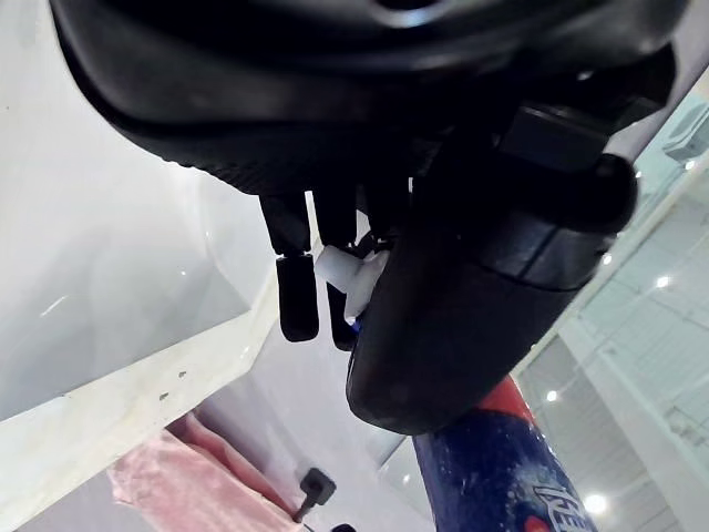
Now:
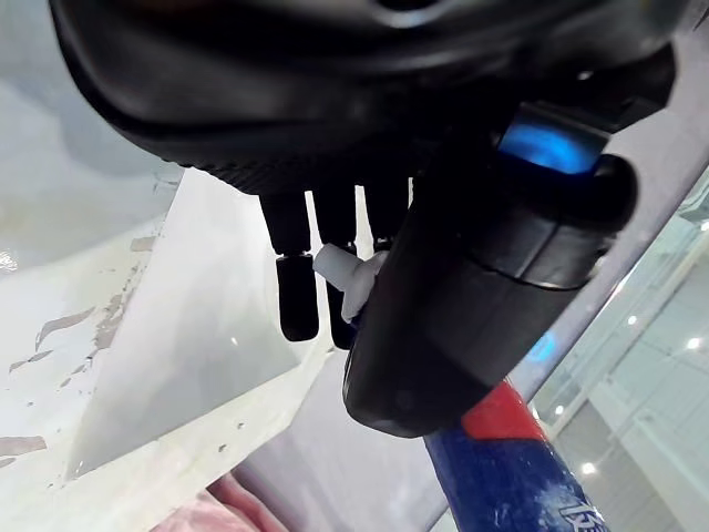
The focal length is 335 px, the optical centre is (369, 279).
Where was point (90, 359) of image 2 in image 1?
out of view
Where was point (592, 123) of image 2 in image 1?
on the gripper
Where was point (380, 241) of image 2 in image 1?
on the gripper
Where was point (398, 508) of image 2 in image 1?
[358, 442]
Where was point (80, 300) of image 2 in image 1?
out of view
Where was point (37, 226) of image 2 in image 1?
out of view
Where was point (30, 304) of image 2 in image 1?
out of view
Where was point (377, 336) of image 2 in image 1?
on the gripper
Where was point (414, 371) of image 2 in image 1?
on the gripper
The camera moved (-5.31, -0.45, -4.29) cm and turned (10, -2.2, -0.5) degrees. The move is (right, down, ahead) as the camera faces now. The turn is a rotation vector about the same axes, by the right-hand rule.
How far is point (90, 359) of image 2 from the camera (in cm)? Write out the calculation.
Same point in image 1: out of view, so can't triangulate
Depth ~ 22.1 cm
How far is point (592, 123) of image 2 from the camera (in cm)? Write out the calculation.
Same point in image 1: it moves with the camera, so can't triangulate
Depth ~ 4.7 cm
